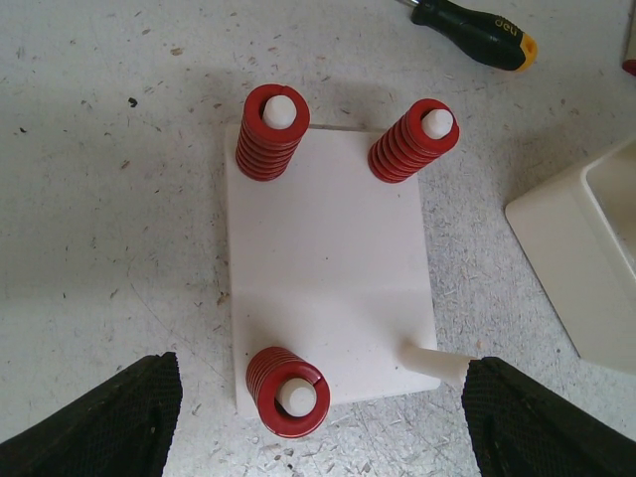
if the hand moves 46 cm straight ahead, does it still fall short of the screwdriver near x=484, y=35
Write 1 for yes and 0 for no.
0
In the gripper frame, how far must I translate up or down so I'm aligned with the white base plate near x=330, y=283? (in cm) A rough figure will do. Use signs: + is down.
4
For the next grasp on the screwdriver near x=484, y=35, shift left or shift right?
right
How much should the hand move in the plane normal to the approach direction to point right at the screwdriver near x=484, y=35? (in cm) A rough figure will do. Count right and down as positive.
11, -9
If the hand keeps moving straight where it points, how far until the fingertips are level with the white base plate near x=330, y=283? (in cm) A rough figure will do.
12
